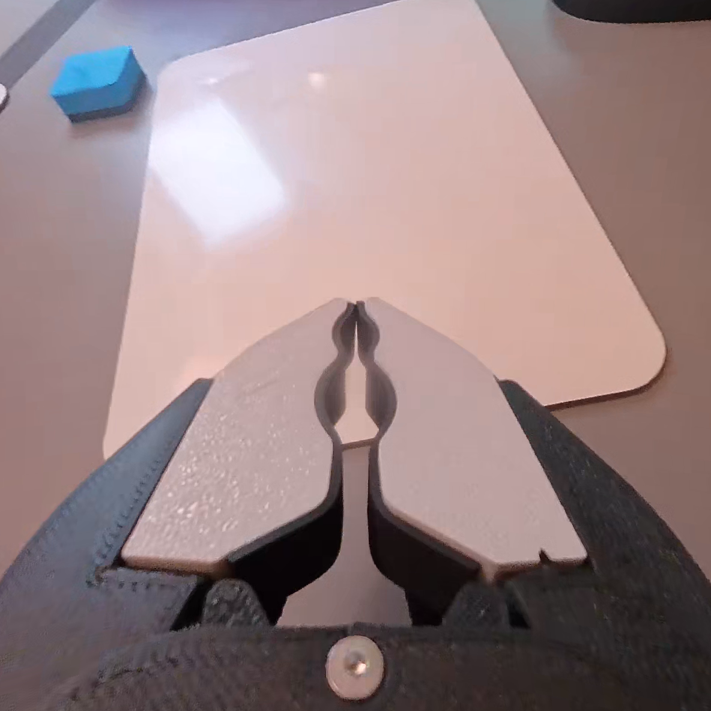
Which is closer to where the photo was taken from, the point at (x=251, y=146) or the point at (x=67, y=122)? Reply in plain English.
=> In the comparison between the point at (x=251, y=146) and the point at (x=67, y=122), the closer to the camera is the point at (x=251, y=146).
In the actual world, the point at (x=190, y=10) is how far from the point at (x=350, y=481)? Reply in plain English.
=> Straight-line distance, the point at (x=190, y=10) to the point at (x=350, y=481): 42.2 centimetres.
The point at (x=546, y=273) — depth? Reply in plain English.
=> The depth of the point at (x=546, y=273) is 21.0 centimetres.
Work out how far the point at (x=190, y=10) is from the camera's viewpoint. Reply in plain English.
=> By my estimate, the point at (x=190, y=10) is 39.5 centimetres from the camera.
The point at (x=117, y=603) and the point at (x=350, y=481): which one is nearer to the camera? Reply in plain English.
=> For the point at (x=117, y=603) versus the point at (x=350, y=481), closer to the camera is the point at (x=117, y=603).
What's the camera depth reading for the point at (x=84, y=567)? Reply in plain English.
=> The camera's distance to the point at (x=84, y=567) comes out to 6.4 centimetres.
